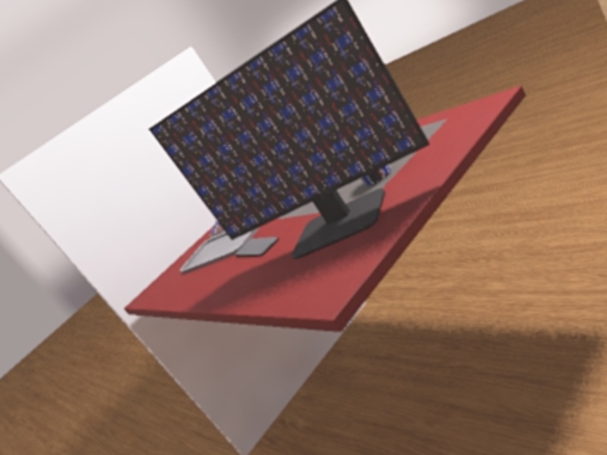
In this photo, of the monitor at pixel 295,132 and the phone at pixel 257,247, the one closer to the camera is the monitor.
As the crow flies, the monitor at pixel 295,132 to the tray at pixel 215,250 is 61cm.
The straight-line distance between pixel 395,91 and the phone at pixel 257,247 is 56cm.
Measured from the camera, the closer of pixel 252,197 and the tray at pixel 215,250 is pixel 252,197.
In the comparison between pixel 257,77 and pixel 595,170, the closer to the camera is pixel 257,77.
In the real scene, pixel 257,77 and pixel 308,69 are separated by 11cm, point to point.
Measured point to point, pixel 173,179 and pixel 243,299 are 84cm apart.
